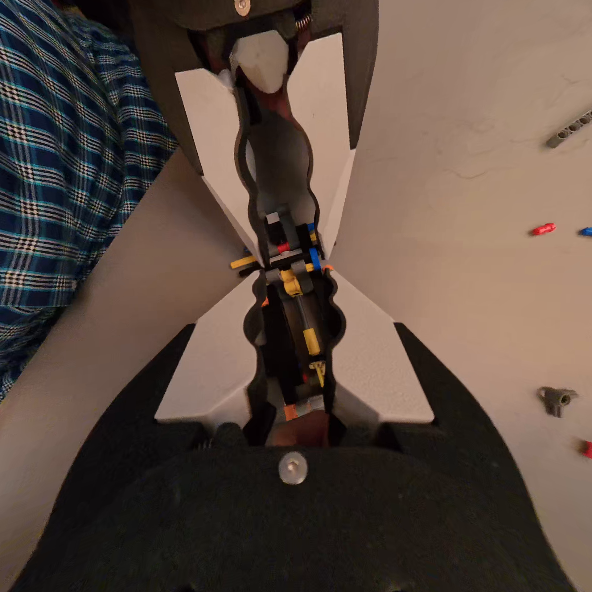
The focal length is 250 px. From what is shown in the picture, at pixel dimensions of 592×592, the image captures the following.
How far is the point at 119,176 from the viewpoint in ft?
0.679

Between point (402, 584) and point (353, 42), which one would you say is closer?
point (402, 584)

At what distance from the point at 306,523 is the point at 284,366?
120 mm

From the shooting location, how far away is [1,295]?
0.133 m

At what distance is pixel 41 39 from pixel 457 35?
0.938ft

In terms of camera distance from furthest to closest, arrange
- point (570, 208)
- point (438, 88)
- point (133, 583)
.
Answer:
point (438, 88) > point (570, 208) > point (133, 583)

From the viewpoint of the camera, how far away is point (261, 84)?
5.05 inches

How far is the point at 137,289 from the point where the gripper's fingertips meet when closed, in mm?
130

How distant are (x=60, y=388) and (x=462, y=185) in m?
0.328

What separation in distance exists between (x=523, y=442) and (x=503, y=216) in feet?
0.461

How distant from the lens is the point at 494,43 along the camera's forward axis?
0.185m

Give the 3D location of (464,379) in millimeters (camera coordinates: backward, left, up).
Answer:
(-154, -105, -52)

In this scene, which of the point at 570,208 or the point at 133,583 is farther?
the point at 570,208

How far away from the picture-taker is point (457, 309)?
16.1cm

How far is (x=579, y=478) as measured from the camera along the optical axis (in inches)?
5.43

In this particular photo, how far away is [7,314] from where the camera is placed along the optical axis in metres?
0.144

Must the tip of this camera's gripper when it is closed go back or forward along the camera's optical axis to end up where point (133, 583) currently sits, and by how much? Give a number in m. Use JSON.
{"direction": "back", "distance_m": 0.116}

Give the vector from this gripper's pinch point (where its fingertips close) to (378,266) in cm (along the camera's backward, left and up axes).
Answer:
(-1.9, -5.7, 0.6)

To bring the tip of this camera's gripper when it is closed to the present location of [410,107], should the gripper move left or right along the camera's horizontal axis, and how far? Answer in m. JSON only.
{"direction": "right", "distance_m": 0.085}

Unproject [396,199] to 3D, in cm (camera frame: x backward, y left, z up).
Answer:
(-17.7, -7.1, 6.9)

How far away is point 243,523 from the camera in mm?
42

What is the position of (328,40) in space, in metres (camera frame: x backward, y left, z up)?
(-0.097, -0.013, 0.100)

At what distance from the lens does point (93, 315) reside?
0.635ft

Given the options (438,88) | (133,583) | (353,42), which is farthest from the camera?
(438,88)

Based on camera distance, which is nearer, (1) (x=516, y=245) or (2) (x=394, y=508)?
(2) (x=394, y=508)

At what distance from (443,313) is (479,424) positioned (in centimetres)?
11.4

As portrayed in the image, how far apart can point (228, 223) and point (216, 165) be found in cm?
6.8
